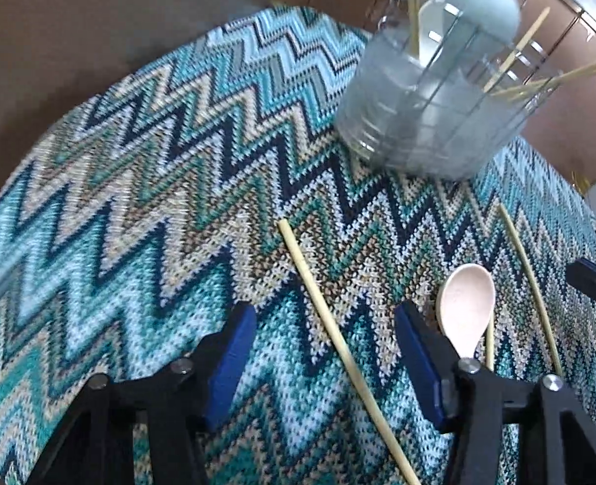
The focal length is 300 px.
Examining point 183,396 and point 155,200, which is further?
point 155,200

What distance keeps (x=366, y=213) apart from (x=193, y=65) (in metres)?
0.196

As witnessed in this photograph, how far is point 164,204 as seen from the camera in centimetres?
16.6

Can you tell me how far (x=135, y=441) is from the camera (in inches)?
4.23

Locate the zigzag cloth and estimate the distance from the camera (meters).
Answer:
(134,201), 0.161 meters

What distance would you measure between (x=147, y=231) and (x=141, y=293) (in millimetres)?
36

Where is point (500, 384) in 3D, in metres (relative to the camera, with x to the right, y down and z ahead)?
(0.052, 0.039, 0.060)

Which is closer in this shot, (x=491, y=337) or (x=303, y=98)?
(x=491, y=337)

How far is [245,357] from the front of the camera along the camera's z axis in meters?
0.102

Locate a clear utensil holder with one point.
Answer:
[429,117]

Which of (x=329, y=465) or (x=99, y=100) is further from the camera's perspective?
(x=99, y=100)

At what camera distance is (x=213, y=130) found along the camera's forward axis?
0.197 m

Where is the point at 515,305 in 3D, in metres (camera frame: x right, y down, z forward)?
(0.172, 0.053, 0.193)

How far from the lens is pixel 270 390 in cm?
13.7

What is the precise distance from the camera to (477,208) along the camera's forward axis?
0.229 metres

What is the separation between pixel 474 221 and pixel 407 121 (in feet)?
0.361

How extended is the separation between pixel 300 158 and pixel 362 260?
0.082 meters

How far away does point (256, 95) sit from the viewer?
0.224m

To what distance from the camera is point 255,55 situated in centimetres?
25.2

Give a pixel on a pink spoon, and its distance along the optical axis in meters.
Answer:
(466,309), 0.164 meters
